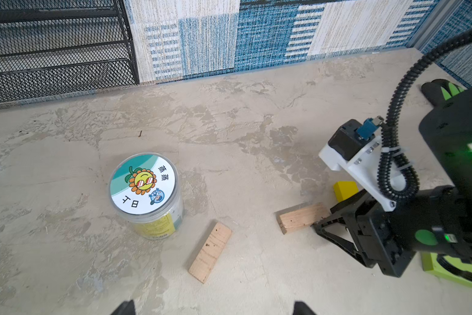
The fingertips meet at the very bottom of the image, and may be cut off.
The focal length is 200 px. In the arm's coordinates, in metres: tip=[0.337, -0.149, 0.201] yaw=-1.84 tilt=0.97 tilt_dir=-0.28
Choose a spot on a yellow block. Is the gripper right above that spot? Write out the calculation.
Yellow block: at (346, 188)
Going straight down, the gripper lands at: (208, 297)
Offset right in the image ≈ 0.221 m
Offset up in the image ≈ 0.141 m
Image right, in the arm's axes = (cos(yaw), sin(yaw)) = (cos(-1.84), sin(-1.84)) = (-0.266, -0.964)
Image up, in the arm's axes = (-sin(yaw), cos(yaw)) = (0.964, -0.266)
Move = offset right × image right + offset up × image up = 0.221 × (-0.266, -0.964) + 0.141 × (0.964, -0.266) = (0.077, -0.251) m
Goal = tip + move = (0.337, -0.149) + (0.077, -0.251) = (0.414, -0.400) m
Length of the move = √(0.077² + (-0.251)²) = 0.263 m
Lined up (within 0.02 m)? 0.263 ≥ 0.02, so no
